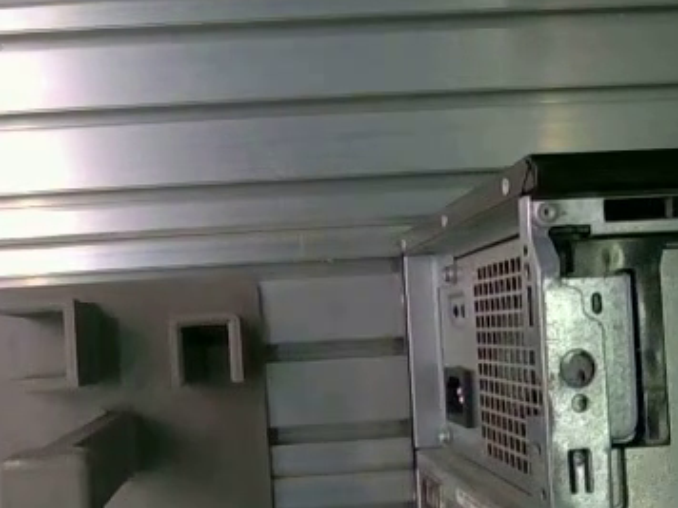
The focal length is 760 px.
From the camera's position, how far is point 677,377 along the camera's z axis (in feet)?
0.715

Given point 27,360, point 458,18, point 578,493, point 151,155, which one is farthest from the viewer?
point 458,18

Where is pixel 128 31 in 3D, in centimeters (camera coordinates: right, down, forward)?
(-10.4, -11.0, 37.2)

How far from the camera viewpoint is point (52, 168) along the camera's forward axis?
36.0 centimetres

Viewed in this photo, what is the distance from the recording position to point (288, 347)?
36.4cm

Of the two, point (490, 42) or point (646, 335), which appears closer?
point (646, 335)

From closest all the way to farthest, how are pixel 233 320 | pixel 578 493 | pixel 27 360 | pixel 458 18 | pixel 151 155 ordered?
1. pixel 578 493
2. pixel 233 320
3. pixel 27 360
4. pixel 151 155
5. pixel 458 18

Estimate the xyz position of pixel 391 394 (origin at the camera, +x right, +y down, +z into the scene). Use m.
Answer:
(0.025, 0.069, 0.367)

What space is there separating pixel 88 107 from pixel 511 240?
21.7 cm

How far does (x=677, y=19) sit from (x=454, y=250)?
184 millimetres

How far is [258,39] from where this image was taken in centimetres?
37.9

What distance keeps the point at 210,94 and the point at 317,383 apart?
0.151 metres

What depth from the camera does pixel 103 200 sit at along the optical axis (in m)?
0.362

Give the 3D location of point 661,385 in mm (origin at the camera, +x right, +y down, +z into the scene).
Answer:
(85, 35, 206)

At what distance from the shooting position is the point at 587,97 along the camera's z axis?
1.299 ft

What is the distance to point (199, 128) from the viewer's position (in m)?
0.371

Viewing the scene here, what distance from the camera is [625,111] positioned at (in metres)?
0.398

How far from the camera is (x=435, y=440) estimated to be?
0.354 meters

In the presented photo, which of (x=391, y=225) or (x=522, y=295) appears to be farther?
(x=391, y=225)

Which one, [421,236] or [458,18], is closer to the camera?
[421,236]

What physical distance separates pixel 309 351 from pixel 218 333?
0.050m

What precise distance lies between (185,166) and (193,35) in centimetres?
6.6
